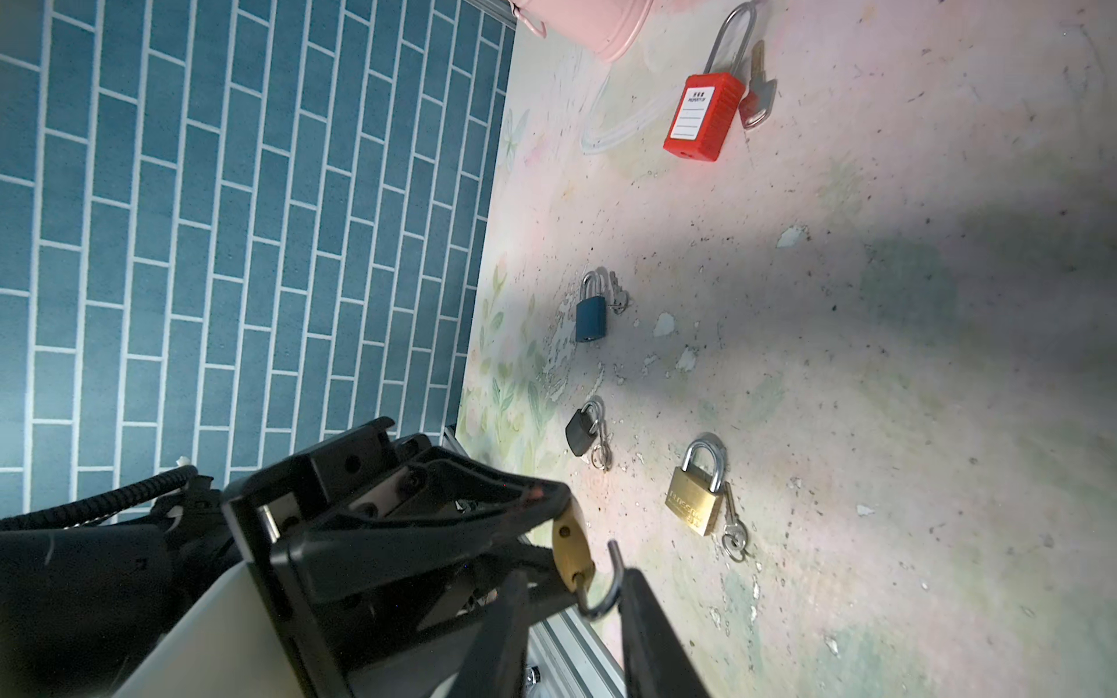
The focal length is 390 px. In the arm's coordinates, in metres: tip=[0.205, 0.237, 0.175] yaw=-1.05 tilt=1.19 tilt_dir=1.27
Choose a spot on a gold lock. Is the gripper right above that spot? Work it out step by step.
Gold lock: at (696, 495)
Spot straight below the gripper: (877, 540)
Error right in the image ≈ -0.090 m
Error up in the image ≈ 0.017 m
Image right, in the arm's axes = (cos(yaw), sin(yaw)) = (cos(-1.05), sin(-1.05)) = (0.498, -0.867)
Image up, in the arm's axes = (-sin(yaw), cos(yaw)) = (0.867, 0.498)
Move = error right * image right + error up * image up = -0.090 * (0.498, -0.867) + 0.017 * (0.867, 0.498) = (-0.030, 0.086) m
New position = tip + move = (0.205, 0.237) + (-0.030, 0.086) = (0.175, 0.323) m
Length of the move = sqrt((-0.030)^2 + 0.086^2) = 0.091 m
Lined up (within 0.02 m)? 0.091 >= 0.02, so no
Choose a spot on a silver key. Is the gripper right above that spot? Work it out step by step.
Silver key: at (735, 536)
Spot straight below the gripper: (877, 540)
Error right in the image ≈ -0.072 m
Error up in the image ≈ -0.005 m
Image right, in the arm's axes = (cos(yaw), sin(yaw)) = (cos(-1.05), sin(-1.05)) = (0.498, -0.867)
Image up, in the arm's axes = (-sin(yaw), cos(yaw)) = (0.867, 0.498)
Move = error right * image right + error up * image up = -0.072 * (0.498, -0.867) + (-0.005) * (0.867, 0.498) = (-0.040, 0.060) m
New position = tip + move = (0.205, 0.237) + (-0.040, 0.060) = (0.165, 0.297) m
Length of the move = sqrt((-0.040)^2 + 0.060^2) = 0.072 m
Lined up (within 0.02 m)? 0.072 >= 0.02, so no
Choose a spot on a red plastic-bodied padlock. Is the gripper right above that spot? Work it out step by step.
Red plastic-bodied padlock: at (715, 91)
Spot straight below the gripper: (877, 540)
Error right in the image ≈ -0.029 m
Error up in the image ≈ 0.252 m
Image right, in the arm's axes = (cos(yaw), sin(yaw)) = (cos(-1.05), sin(-1.05)) = (0.498, -0.867)
Image up, in the arm's axes = (-sin(yaw), cos(yaw)) = (0.867, 0.498)
Move = error right * image right + error up * image up = -0.029 * (0.498, -0.867) + 0.252 * (0.867, 0.498) = (0.204, 0.151) m
New position = tip + move = (0.205, 0.237) + (0.204, 0.151) = (0.409, 0.388) m
Length of the move = sqrt(0.204^2 + 0.151^2) = 0.254 m
Lined up (within 0.02 m)? 0.254 >= 0.02, so no
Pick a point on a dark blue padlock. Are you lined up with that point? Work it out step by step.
Dark blue padlock: at (591, 306)
Spot straight below the gripper: (877, 540)
Error right in the image ≈ -0.185 m
Error up in the image ≈ 0.172 m
Image right, in the arm's axes = (cos(yaw), sin(yaw)) = (cos(-1.05), sin(-1.05)) = (0.498, -0.867)
Image up, in the arm's axes = (-sin(yaw), cos(yaw)) = (0.867, 0.498)
Move = error right * image right + error up * image up = -0.185 * (0.498, -0.867) + 0.172 * (0.867, 0.498) = (0.057, 0.246) m
New position = tip + move = (0.205, 0.237) + (0.057, 0.246) = (0.262, 0.483) m
Length of the move = sqrt(0.057^2 + 0.246^2) = 0.253 m
Lined up (within 0.02 m)? 0.253 >= 0.02, so no
